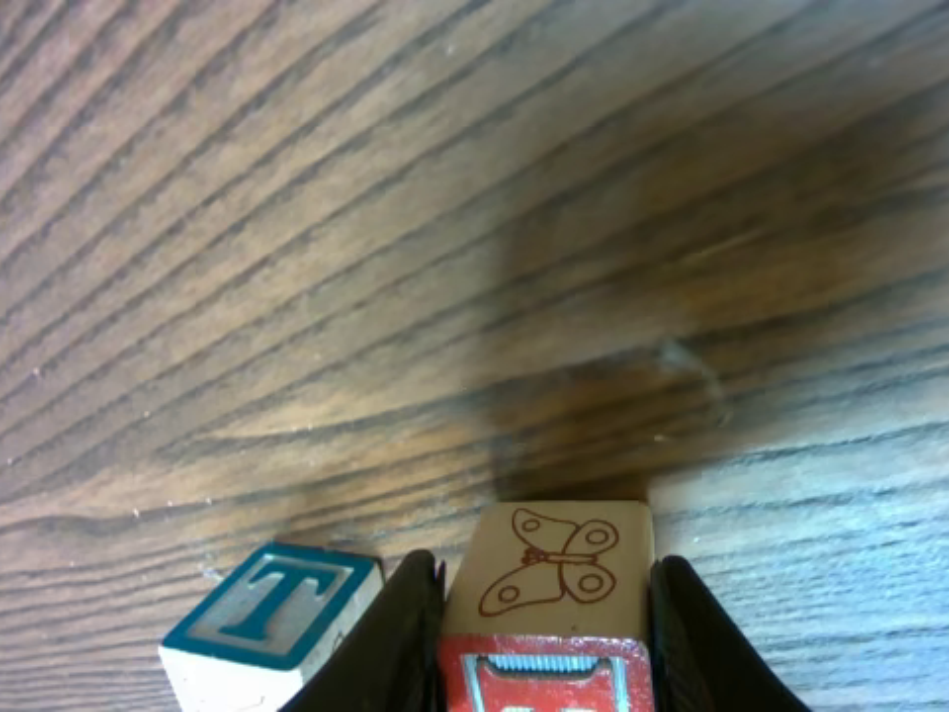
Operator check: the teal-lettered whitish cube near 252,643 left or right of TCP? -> Left, judging by the image.
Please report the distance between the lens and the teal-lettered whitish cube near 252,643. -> The depth is 4.6 inches.
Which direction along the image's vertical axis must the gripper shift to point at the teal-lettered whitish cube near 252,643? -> Down in the wrist-cam view.
